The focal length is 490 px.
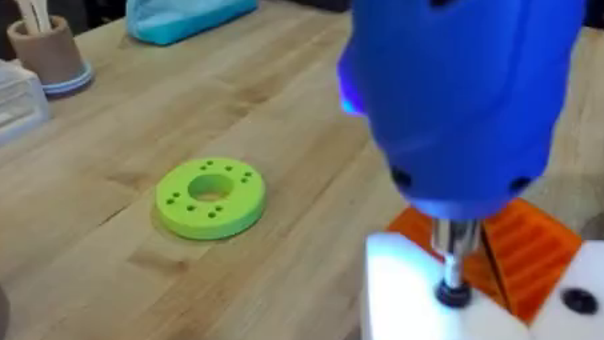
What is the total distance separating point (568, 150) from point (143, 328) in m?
0.446

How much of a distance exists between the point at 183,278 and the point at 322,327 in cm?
10.9

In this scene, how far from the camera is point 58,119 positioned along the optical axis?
1.736 feet

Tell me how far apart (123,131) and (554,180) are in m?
0.435

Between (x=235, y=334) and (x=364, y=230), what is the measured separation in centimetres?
13.7

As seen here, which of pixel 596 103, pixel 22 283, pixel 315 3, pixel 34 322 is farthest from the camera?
pixel 315 3

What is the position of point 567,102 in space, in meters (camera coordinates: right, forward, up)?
(0.333, 0.585, 0.086)

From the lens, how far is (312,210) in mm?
422

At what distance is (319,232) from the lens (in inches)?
15.74

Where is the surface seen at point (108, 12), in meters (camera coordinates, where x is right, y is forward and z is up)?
(-1.005, 2.649, 0.824)

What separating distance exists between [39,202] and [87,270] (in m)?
0.097

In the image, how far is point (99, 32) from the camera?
710 mm

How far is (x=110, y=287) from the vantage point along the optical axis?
356mm

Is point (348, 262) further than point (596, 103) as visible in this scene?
No

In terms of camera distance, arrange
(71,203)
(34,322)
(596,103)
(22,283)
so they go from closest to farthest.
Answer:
1. (34,322)
2. (22,283)
3. (71,203)
4. (596,103)

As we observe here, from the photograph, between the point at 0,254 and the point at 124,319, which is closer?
the point at 124,319

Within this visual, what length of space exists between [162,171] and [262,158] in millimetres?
93

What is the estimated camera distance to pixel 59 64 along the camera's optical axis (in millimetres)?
551

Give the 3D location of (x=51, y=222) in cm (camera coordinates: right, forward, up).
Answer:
(-20.0, 40.8, -4.2)

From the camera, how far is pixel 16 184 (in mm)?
446

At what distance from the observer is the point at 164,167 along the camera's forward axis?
467 mm

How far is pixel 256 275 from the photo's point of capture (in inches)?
14.37

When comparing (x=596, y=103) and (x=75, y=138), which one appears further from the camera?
(x=596, y=103)
